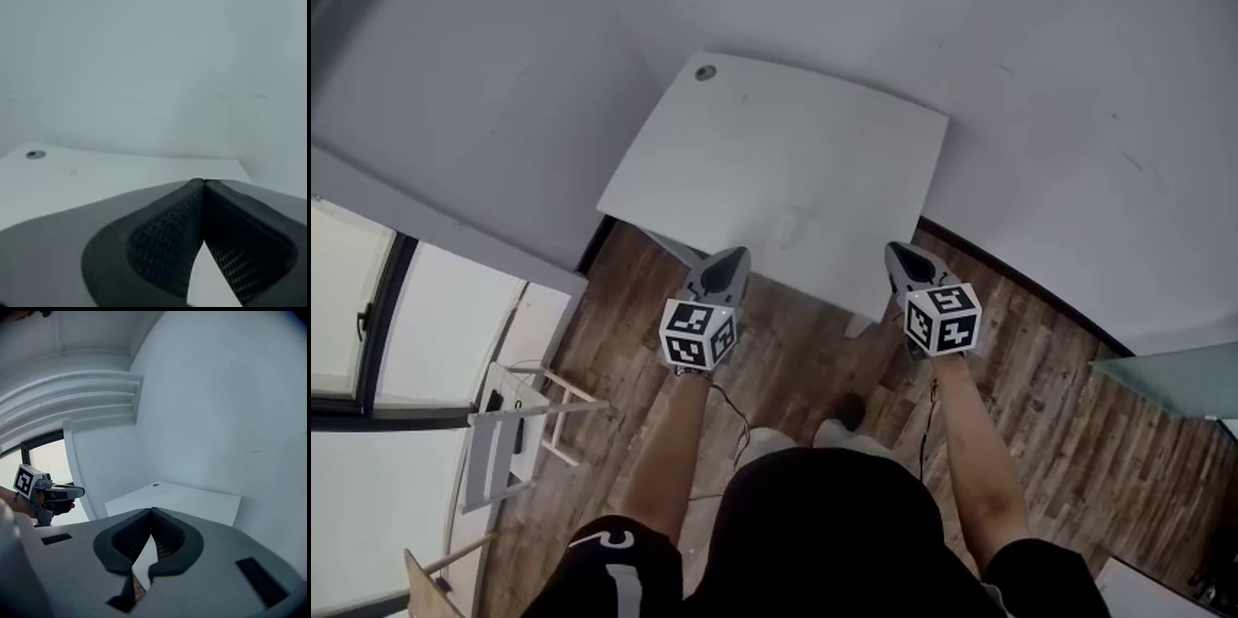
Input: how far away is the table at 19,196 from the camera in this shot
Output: 53 centimeters
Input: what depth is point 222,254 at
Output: 10 centimeters
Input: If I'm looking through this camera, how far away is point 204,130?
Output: 76 centimeters
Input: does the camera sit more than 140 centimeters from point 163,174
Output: No
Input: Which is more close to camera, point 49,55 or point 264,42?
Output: Point 264,42
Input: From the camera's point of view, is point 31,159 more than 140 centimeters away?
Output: No
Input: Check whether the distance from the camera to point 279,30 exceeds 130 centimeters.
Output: No
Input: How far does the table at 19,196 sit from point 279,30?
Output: 94 centimeters
